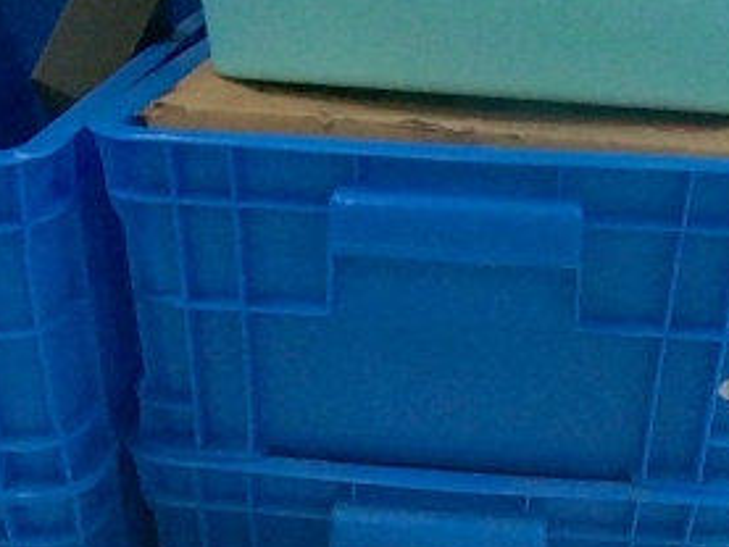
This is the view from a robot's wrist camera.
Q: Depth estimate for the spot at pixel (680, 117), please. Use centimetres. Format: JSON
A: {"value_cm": 51.2}
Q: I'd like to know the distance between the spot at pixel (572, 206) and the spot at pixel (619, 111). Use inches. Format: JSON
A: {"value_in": 4.3}
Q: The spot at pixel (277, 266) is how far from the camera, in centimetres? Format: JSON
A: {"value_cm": 46.8}
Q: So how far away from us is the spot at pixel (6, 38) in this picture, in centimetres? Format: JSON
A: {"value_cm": 80.3}
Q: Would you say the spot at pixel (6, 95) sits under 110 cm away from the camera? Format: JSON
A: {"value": true}
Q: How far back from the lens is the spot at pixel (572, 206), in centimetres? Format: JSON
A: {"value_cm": 43.5}
